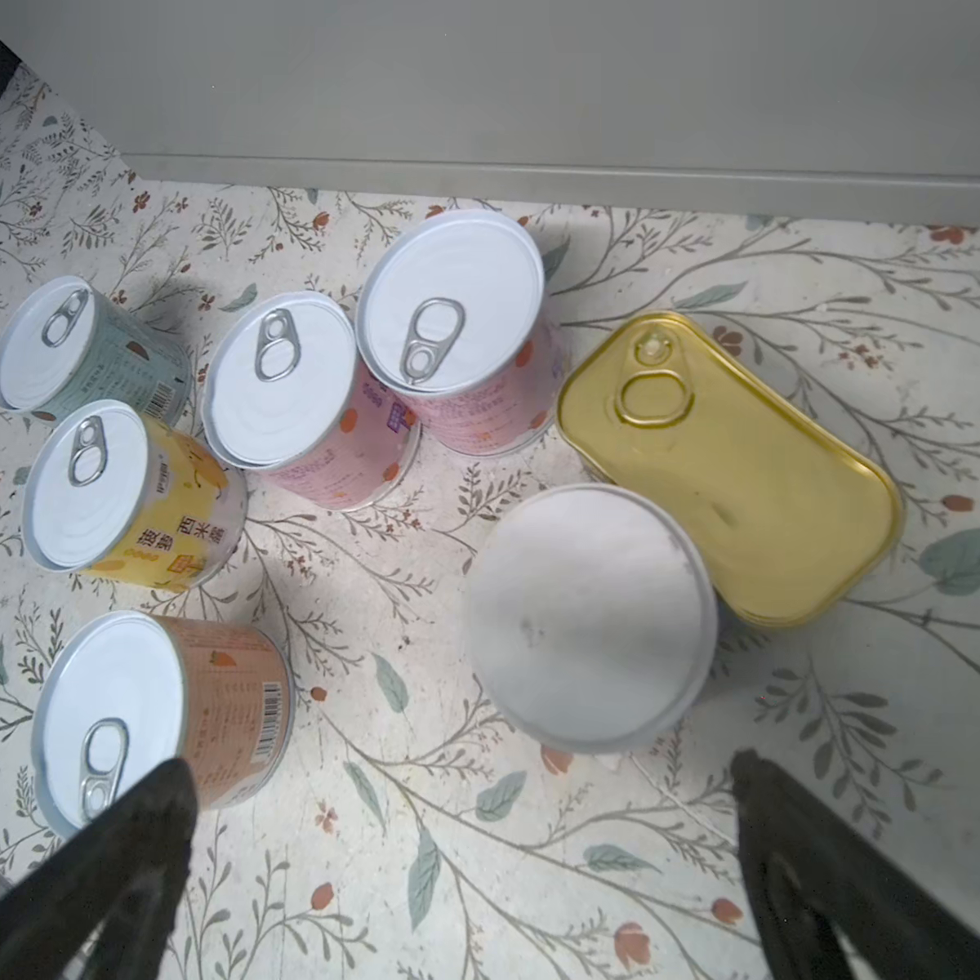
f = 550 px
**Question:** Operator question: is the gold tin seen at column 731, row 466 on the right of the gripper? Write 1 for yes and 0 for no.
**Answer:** 1

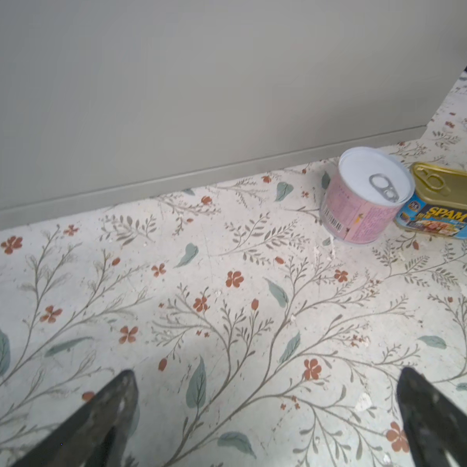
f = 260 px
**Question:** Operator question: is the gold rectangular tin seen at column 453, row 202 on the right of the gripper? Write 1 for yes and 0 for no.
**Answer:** 1

